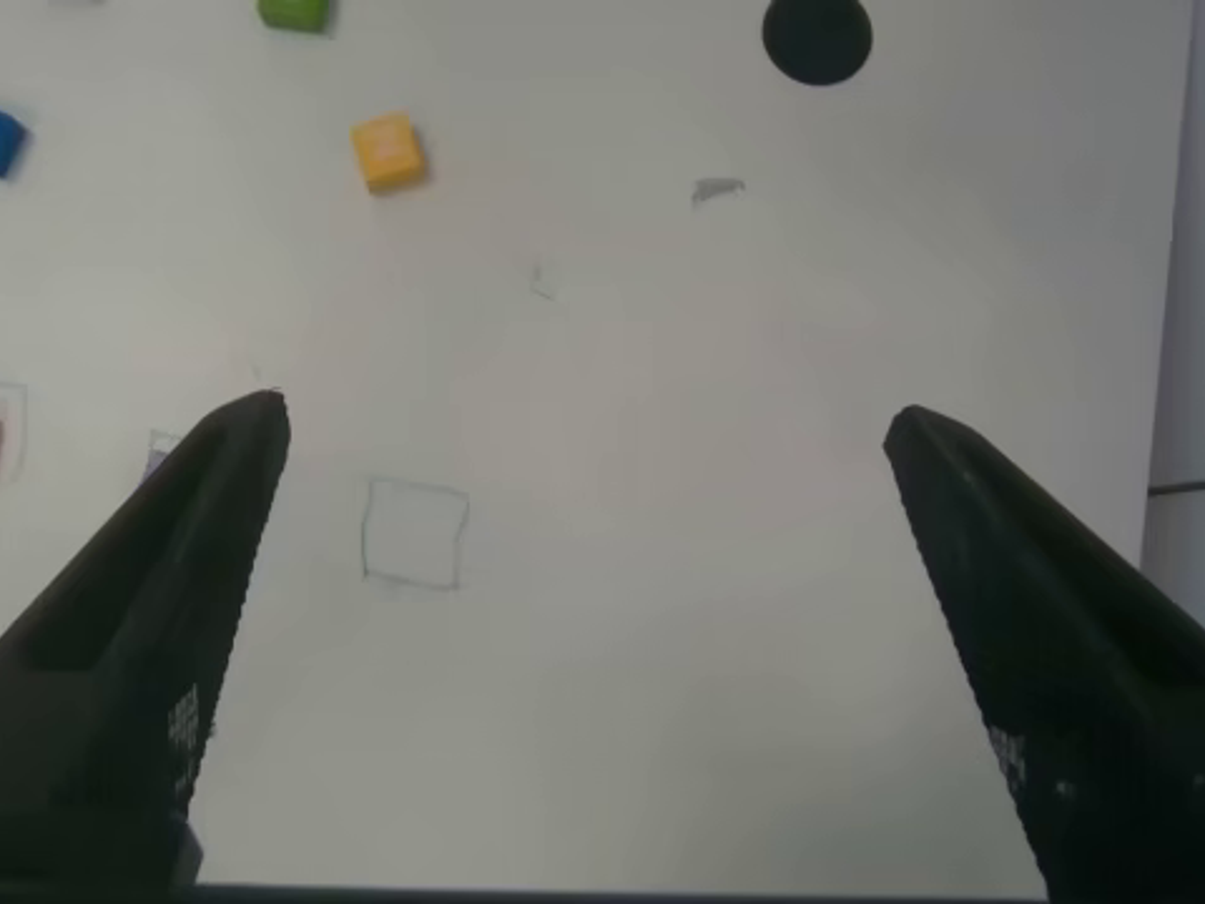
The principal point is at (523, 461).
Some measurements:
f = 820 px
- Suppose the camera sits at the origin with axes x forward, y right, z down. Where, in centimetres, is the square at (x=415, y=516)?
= (40.2, -5.3, 2.7)
